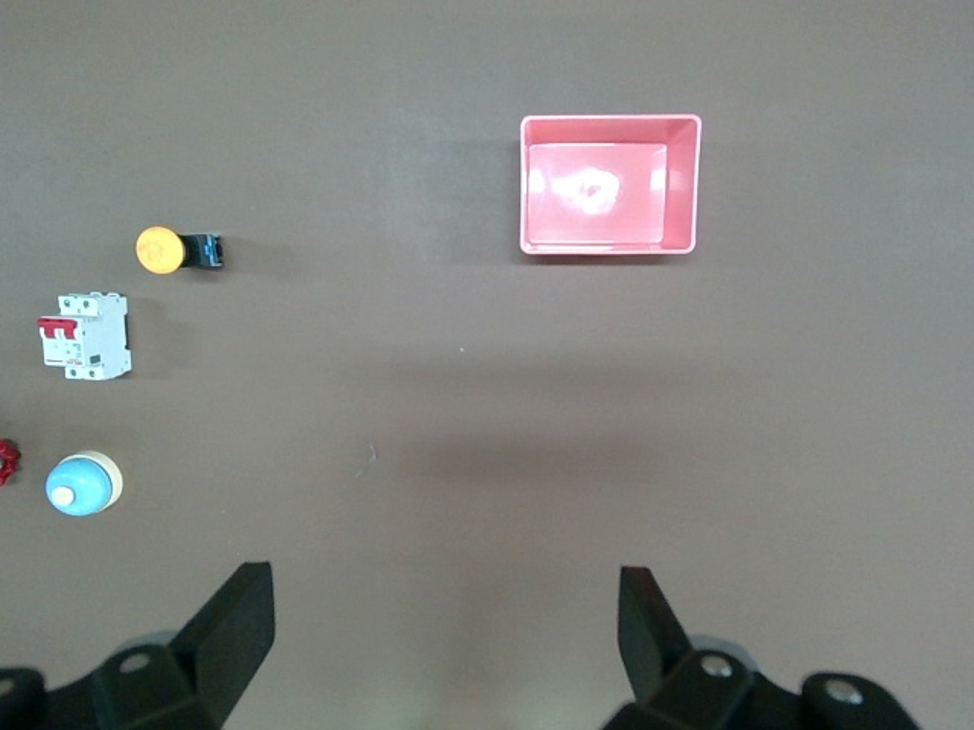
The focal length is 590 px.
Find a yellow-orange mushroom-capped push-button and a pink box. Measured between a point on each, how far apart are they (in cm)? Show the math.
Yellow-orange mushroom-capped push-button: pixel (163, 251), depth ≈ 48.6 cm
Pink box: pixel (606, 181), depth ≈ 54.3 cm
Gap across the image ≈ 38.6 cm
Depth gap = 54.3 - 48.6 = 5.7 cm
Straight-line distance = sqrt(gap across the image^2 + depth gap^2) = sqrt(38.6^2 + 5.7^2) = 39.0 cm
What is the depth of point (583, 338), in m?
0.57
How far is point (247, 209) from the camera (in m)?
0.56
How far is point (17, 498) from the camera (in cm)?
61.1
